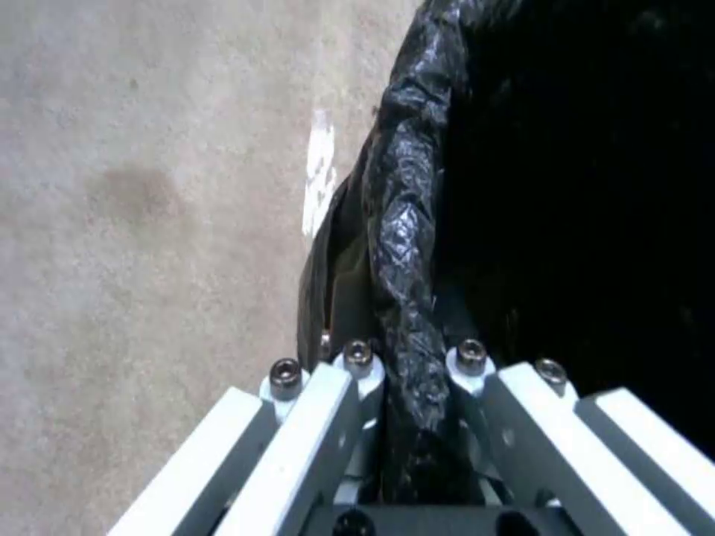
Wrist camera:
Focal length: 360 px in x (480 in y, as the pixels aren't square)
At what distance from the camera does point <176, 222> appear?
Approx. 358 mm.
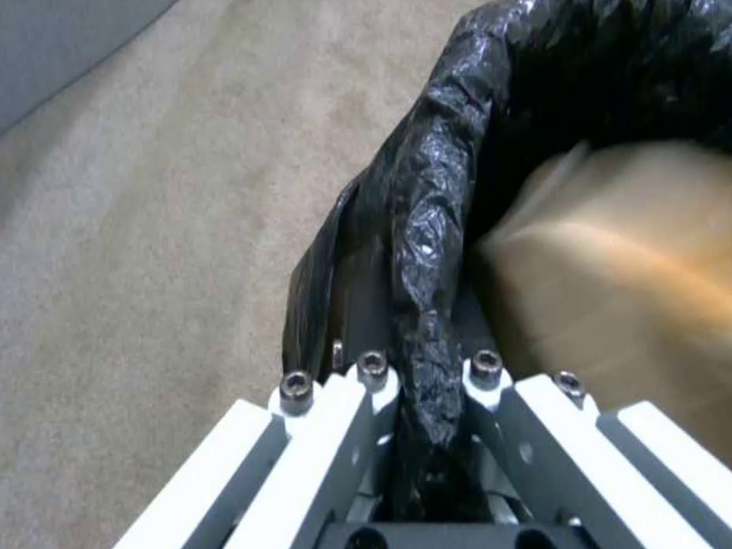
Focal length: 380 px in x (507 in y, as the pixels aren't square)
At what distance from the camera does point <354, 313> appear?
Approx. 115 mm.
